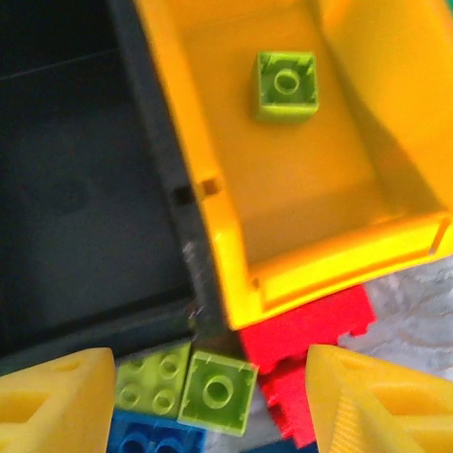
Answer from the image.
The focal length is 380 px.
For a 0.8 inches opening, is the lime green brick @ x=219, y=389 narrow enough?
No
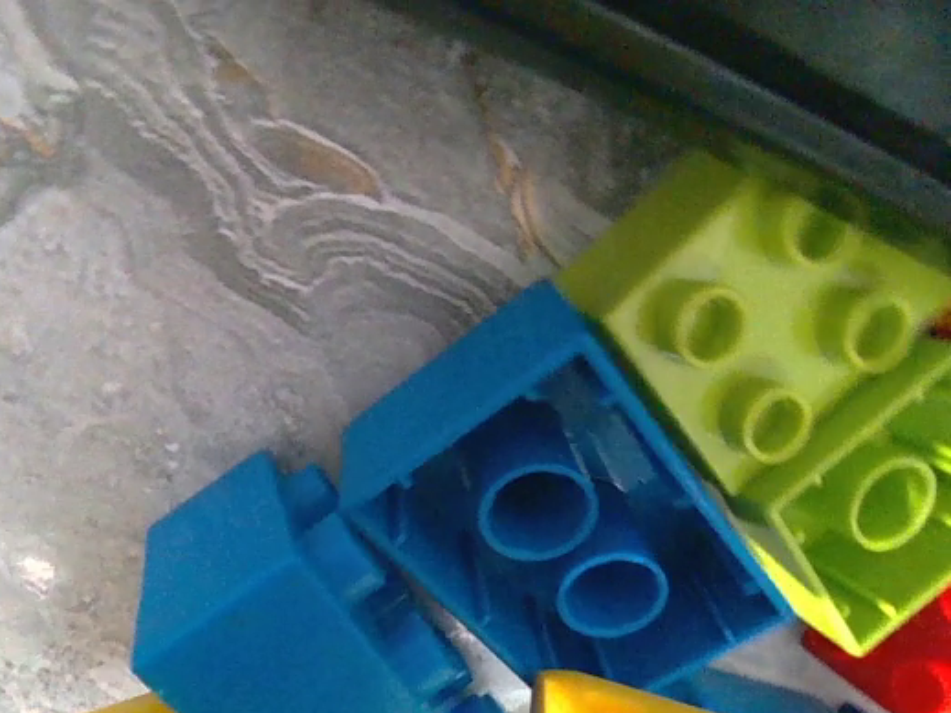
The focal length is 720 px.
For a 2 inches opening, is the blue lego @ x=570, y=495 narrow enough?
Yes
